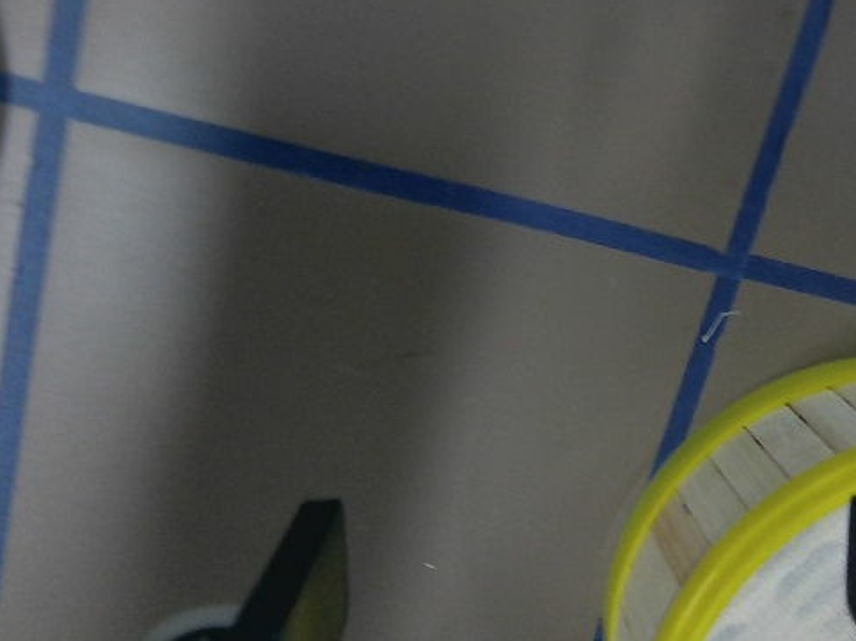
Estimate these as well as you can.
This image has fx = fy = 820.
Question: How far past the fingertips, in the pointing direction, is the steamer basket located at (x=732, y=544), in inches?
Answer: approx. 4.2in

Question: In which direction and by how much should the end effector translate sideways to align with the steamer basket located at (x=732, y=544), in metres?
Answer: 0.055m right

